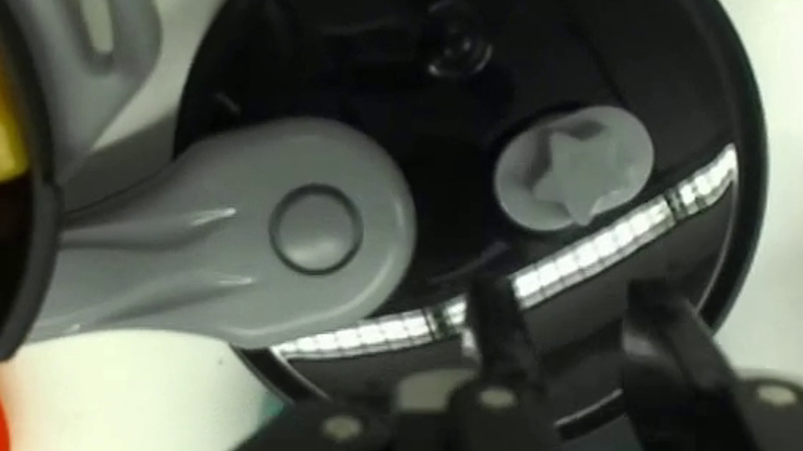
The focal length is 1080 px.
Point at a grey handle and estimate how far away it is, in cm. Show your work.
Location: (238, 244)
Endpoints: (190, 148), (238, 345)
Apparent size = √((238 − 190)² + (345 − 148)²) = 203 px
Physical size ≈ 4.0 cm
Distance = focal length × physical size / apparent size = 1080 × 4.0 / 203 = 21.3 cm
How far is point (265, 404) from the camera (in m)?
0.273
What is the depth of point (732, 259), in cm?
25.0
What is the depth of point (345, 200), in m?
0.210
